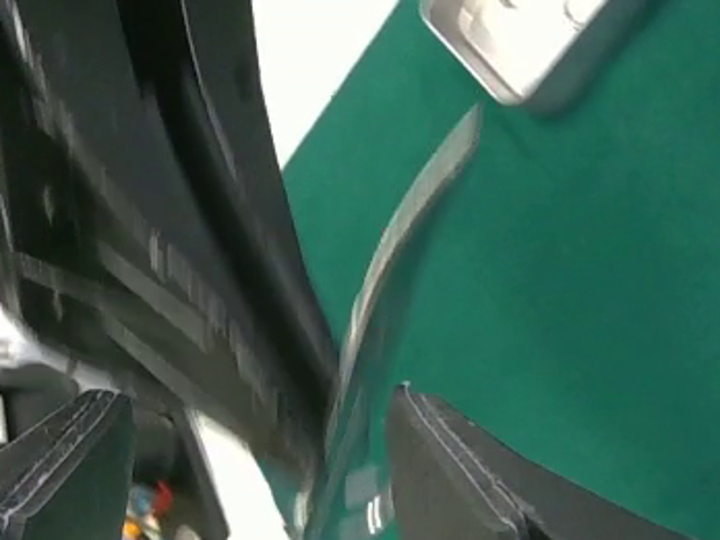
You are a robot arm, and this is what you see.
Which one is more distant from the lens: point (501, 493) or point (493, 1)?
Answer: point (493, 1)
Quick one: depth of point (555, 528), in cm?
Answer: 8.1 centimeters
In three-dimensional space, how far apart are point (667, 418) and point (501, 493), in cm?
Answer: 26.1 centimeters
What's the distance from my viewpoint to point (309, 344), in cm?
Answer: 16.8 centimeters
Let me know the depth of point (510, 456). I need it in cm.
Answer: 10.6 centimeters
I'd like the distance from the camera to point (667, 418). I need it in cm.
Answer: 33.0 centimeters
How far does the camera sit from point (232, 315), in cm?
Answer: 15.9 centimeters
